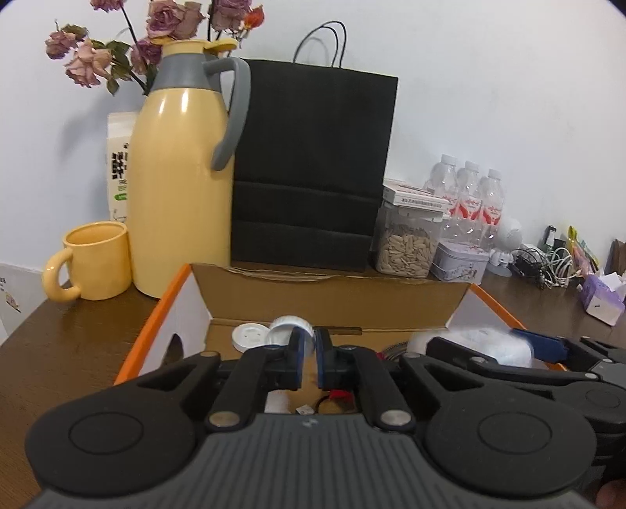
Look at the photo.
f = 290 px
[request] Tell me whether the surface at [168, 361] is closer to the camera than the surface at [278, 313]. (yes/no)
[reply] Yes
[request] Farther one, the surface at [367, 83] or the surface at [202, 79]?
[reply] It's the surface at [367, 83].
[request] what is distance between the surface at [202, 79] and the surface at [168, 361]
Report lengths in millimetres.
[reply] About 285 mm, straight-line.
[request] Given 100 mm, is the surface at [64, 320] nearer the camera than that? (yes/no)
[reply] No
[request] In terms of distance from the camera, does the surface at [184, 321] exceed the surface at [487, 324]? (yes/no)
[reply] No
